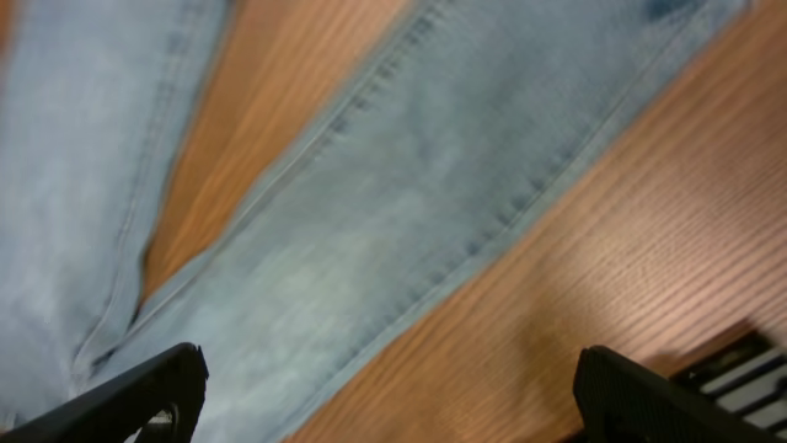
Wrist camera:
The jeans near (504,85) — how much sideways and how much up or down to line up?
2.8 inches right; 1.8 inches up
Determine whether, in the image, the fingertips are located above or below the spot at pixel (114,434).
above
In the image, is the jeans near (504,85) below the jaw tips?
no
